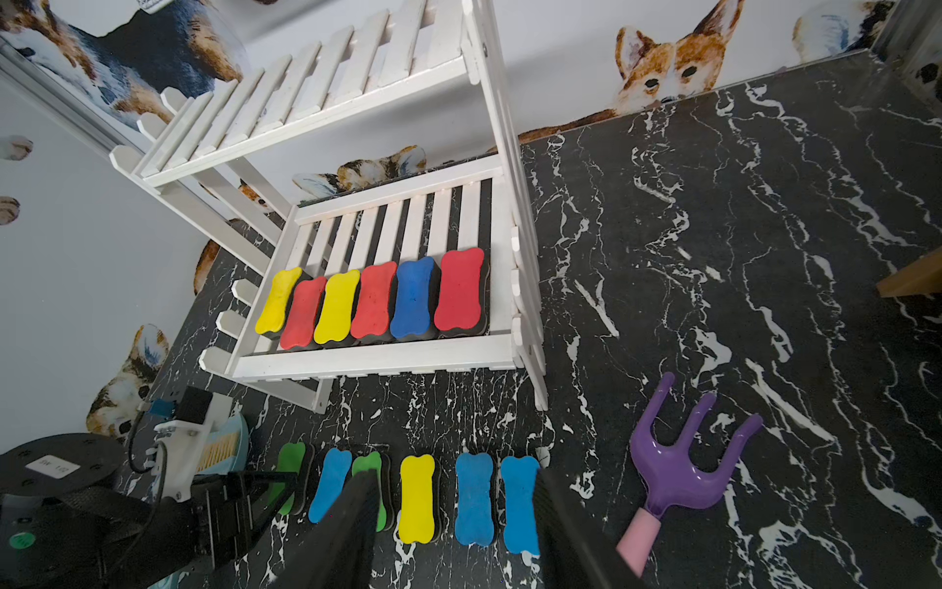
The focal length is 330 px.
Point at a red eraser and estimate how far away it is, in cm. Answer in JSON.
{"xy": [309, 291], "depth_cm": 32.6}
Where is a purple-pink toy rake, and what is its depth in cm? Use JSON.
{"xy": [678, 483], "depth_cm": 26.8}
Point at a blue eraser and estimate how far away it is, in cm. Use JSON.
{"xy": [518, 469], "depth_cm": 30.9}
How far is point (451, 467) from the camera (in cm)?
34.9
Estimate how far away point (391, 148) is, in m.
0.620
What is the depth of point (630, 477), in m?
0.292
